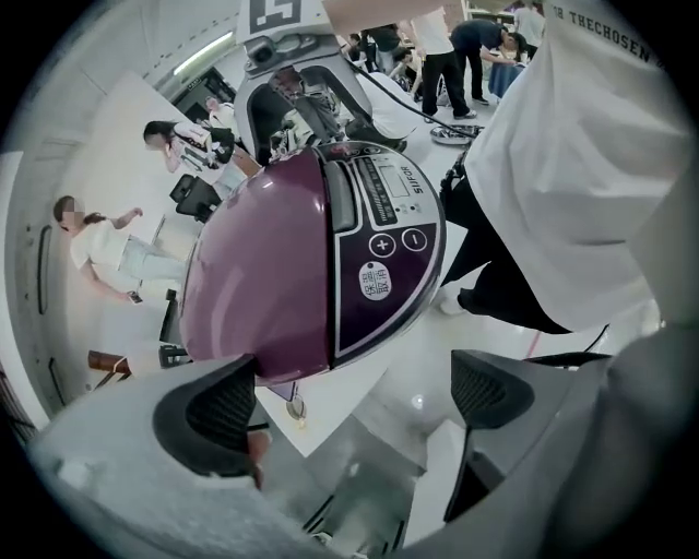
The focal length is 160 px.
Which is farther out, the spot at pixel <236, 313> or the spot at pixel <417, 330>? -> spot at pixel <417, 330>
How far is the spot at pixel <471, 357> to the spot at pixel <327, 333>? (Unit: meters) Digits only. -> 0.090
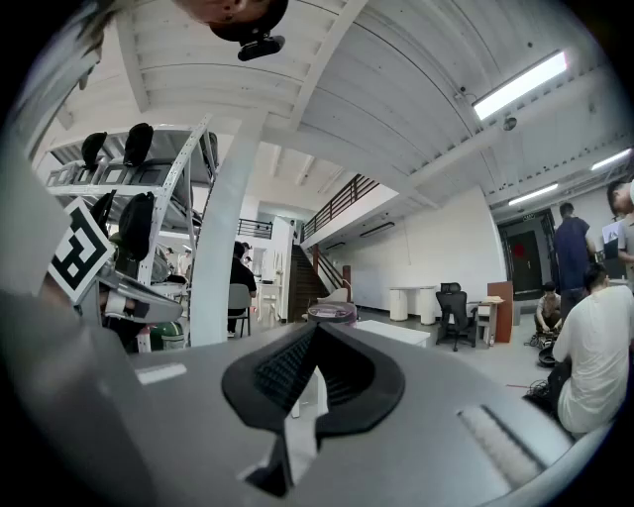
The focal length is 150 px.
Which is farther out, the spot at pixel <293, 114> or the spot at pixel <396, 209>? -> spot at pixel <396, 209>
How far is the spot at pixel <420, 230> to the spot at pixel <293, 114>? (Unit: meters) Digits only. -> 3.362
